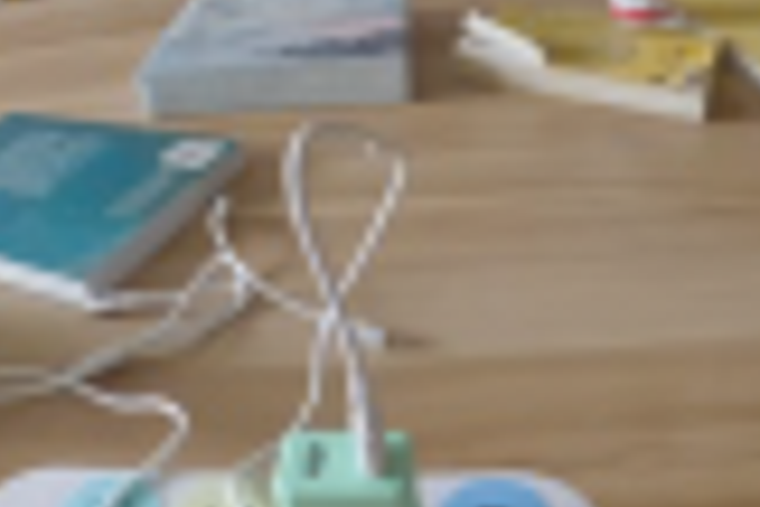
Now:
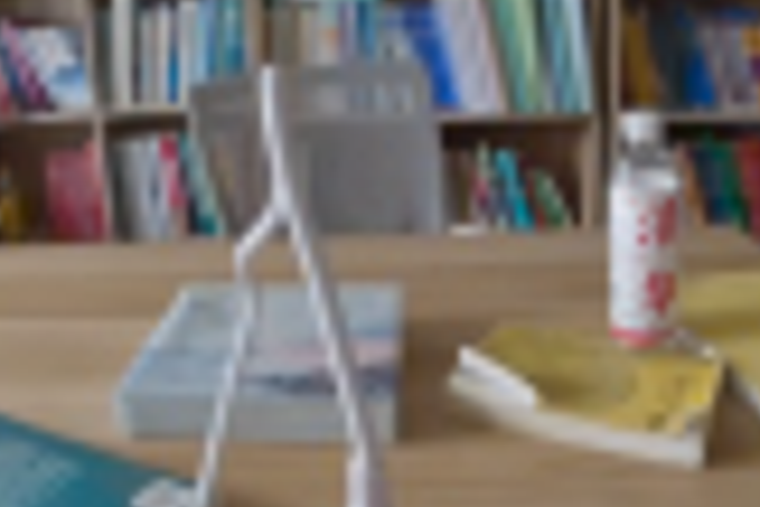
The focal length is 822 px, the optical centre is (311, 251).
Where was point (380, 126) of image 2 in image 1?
out of view
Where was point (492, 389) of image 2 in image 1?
[499, 51]
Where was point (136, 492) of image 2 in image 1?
[162, 152]
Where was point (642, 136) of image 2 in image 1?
out of view
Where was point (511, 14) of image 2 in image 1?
out of view
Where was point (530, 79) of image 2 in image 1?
out of view
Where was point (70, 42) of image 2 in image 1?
out of view
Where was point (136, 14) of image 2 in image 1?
out of view
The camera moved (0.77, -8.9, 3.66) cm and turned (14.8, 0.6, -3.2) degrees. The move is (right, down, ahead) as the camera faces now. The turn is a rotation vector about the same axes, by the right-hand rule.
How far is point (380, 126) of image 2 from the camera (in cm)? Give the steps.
Match in image 1: out of view, so can't triangulate
Depth ≈ 157.3 cm
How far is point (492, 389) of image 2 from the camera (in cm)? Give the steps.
Match in image 1: (499, 51)
Lens distortion: too large to triangulate
Depth ≈ 59.9 cm
